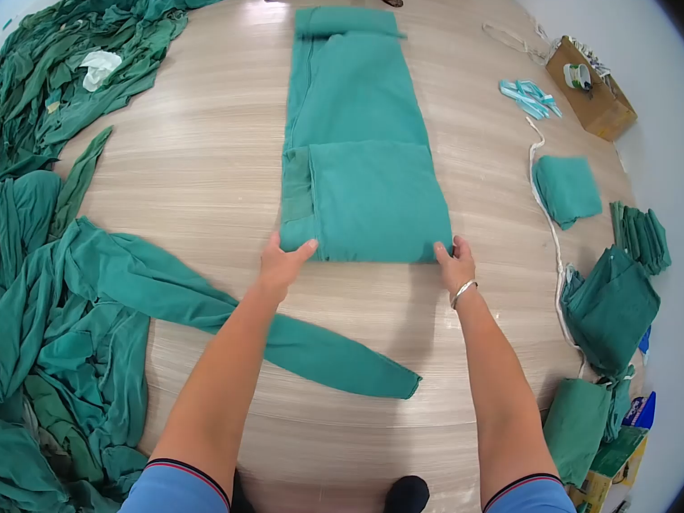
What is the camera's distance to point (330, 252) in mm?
463

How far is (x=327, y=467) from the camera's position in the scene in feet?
1.339

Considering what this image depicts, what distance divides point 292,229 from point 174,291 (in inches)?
9.39

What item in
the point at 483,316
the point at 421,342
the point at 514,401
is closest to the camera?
the point at 514,401

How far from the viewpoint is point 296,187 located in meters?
0.513

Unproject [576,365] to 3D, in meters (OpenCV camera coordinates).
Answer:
(0.607, 0.270, 0.472)

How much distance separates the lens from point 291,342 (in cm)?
47.4

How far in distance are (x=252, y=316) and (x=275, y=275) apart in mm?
81

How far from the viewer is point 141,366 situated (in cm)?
41.9

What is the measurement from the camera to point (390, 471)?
0.421 m

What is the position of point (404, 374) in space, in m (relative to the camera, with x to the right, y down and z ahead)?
(0.118, 0.216, 0.468)

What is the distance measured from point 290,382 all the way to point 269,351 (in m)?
0.068

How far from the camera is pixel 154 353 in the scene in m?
0.439

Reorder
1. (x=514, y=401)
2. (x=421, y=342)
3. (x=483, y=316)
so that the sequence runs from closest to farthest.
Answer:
(x=514, y=401)
(x=483, y=316)
(x=421, y=342)

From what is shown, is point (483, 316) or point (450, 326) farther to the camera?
point (450, 326)

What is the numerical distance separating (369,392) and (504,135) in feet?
2.324

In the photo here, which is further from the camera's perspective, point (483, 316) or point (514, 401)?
point (483, 316)

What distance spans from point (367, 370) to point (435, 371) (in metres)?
0.137

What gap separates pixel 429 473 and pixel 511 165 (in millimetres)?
742

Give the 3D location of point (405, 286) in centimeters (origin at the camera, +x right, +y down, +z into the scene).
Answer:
(11.9, 5.6, 50.8)

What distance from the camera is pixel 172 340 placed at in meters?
0.454

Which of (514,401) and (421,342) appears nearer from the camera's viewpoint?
(514,401)

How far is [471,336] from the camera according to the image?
1.131 ft
